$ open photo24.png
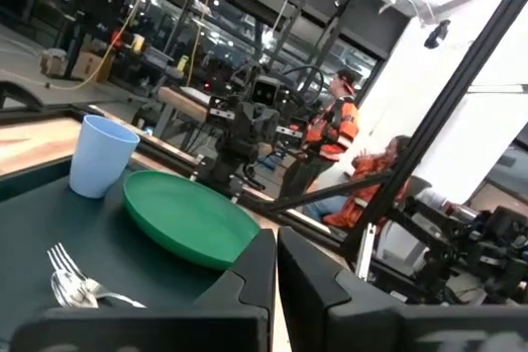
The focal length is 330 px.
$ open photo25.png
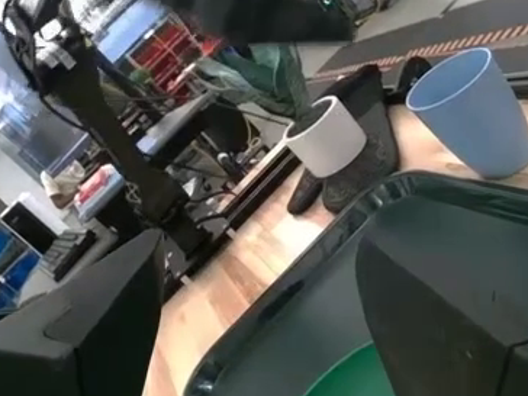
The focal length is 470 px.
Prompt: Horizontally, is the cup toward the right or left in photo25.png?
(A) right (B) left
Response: (A) right

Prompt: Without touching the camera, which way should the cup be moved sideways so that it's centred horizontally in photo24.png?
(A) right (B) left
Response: (A) right

